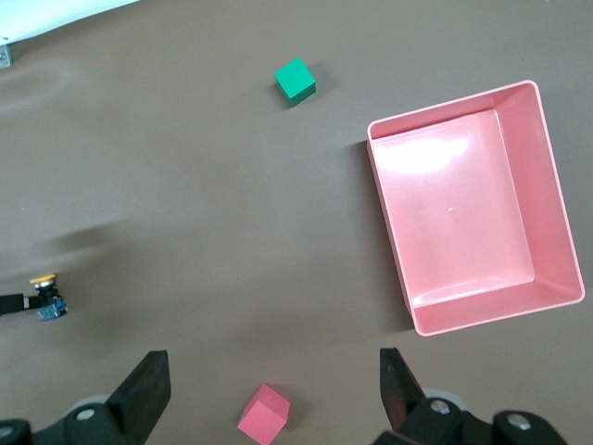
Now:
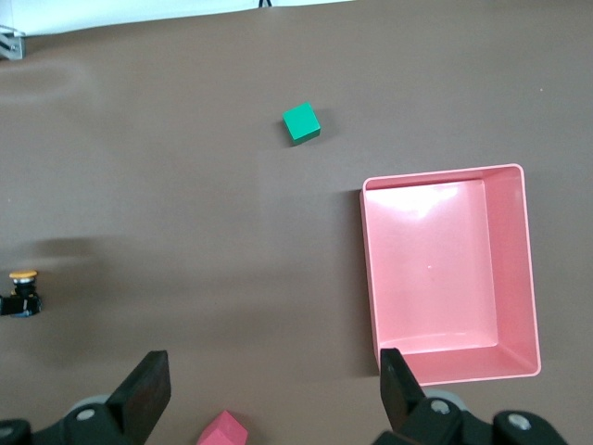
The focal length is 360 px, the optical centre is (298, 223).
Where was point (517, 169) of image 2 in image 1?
[531, 86]
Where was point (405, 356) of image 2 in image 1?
[438, 304]
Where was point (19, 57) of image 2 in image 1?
[8, 65]
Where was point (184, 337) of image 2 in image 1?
[212, 317]
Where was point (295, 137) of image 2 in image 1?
[290, 96]
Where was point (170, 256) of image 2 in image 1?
[185, 238]
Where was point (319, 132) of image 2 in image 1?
[314, 86]
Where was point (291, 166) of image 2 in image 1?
[291, 128]
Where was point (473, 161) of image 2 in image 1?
[481, 90]
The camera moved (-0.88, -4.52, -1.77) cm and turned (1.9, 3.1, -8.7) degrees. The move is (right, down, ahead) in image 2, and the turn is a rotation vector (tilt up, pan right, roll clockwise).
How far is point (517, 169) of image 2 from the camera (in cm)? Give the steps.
Same point in image 1: (531, 86)
Lens distortion: small
With the camera's turn undone = (531, 86) rotated by (-1.9, -3.1, 8.7) degrees = (518, 137)
Disparity in y = 137 - 169 = -32 px
Pixels from centre = 137 - 223 = -86 px
Depth = (focal length × move down - pixels from centre × move ahead) / disparity = (360 × (-4.52) - (-86) × (-1.77)) / (-32) = (-1627.2 - 152.22) / (-32) = -1779.42 / (-32) = 55.6 cm
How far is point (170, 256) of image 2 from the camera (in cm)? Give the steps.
Same point in image 1: (185, 238)
Lens distortion: small
With the camera's turn undone = (185, 238) rotated by (-1.9, -3.1, 8.7) degrees = (161, 231)
Disparity in y = 231 - 256 = -25 px
Pixels from centre = 231 - 223 = 8 px
Depth = (focal length × move down - pixels from centre × move ahead) / disparity = (360 × (-4.52) - 8 × (-1.77)) / (-25) = (-1627.2 - (-14.16)) / (-25) = -1613.04 / (-25) = 64.5 cm
